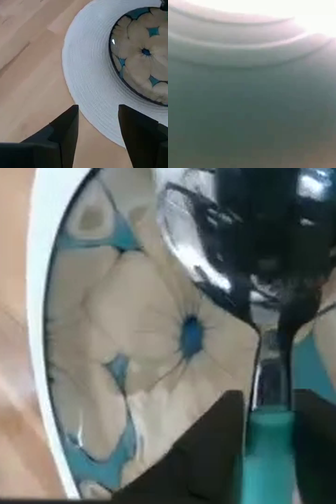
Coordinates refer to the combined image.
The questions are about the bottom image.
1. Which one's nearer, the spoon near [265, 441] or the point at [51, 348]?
the spoon near [265, 441]
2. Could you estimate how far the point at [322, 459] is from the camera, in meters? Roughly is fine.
0.08 meters
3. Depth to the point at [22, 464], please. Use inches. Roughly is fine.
16 inches
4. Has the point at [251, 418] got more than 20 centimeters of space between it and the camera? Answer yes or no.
no
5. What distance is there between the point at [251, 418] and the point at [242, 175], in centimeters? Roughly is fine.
5 centimeters
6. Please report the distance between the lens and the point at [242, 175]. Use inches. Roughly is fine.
3 inches
